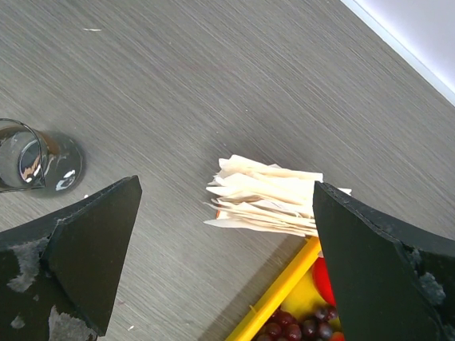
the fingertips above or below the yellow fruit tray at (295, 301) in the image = Above
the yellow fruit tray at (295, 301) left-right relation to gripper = Right
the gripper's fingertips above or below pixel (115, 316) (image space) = Above
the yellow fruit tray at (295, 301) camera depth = 453 mm
